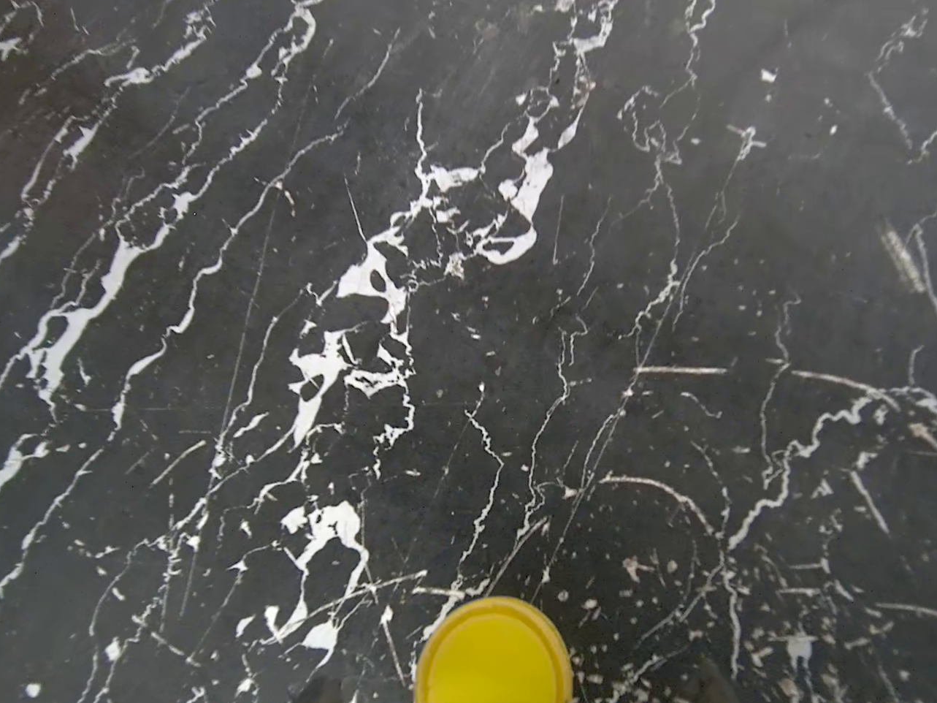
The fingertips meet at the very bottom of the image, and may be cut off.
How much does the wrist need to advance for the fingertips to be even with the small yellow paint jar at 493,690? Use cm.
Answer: 0.5 centimeters
